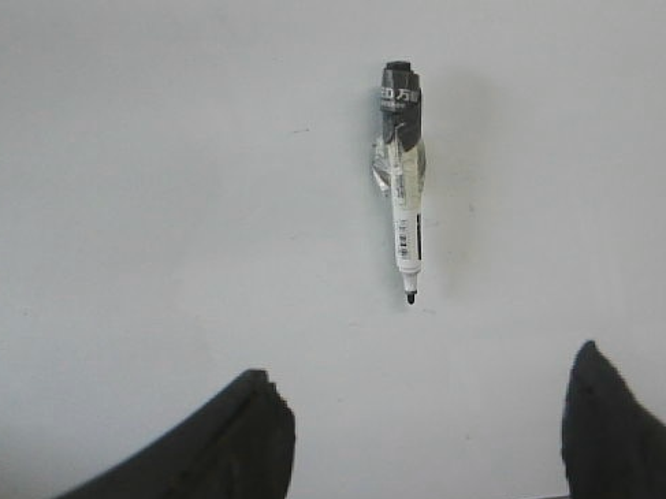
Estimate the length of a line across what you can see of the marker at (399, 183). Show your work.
Physical size ≈ 11.2 cm
Endpoints: (399, 62), (399, 270)
Size in pixels = 270 − 62 = 208 px
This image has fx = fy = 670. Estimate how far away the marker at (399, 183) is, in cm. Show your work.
Distance = focal length × physical size ÷ size in pixels = 670 × 11.2 ÷ 208 = 36.1 cm
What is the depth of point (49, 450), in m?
0.424
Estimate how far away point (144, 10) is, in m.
0.331
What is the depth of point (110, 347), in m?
0.401
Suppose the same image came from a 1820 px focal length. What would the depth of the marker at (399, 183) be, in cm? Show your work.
Distance = focal length × physical size ÷ size in pixels = 1820 × 11.2 ÷ 208 = 98.0 cm
